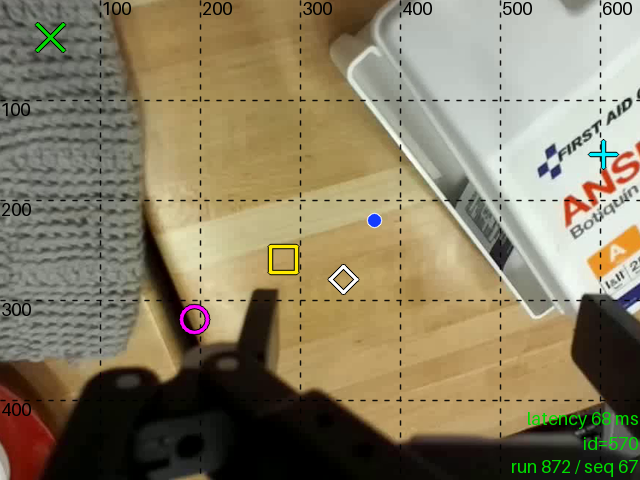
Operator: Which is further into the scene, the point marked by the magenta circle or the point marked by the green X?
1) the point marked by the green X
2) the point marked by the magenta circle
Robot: 2) the point marked by the magenta circle
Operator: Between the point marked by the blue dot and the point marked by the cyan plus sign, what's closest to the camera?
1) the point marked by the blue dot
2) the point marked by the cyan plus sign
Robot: 2) the point marked by the cyan plus sign
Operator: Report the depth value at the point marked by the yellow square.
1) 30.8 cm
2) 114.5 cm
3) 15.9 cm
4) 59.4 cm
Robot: 1) 30.8 cm
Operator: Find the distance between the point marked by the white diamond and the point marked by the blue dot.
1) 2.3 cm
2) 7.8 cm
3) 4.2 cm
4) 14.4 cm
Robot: 3) 4.2 cm
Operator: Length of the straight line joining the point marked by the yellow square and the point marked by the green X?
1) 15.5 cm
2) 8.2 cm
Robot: 1) 15.5 cm
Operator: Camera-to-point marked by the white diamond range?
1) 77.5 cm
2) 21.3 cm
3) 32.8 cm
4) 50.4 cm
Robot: 3) 32.8 cm
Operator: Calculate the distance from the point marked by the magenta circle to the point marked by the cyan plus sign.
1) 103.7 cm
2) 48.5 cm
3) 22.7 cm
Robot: 3) 22.7 cm
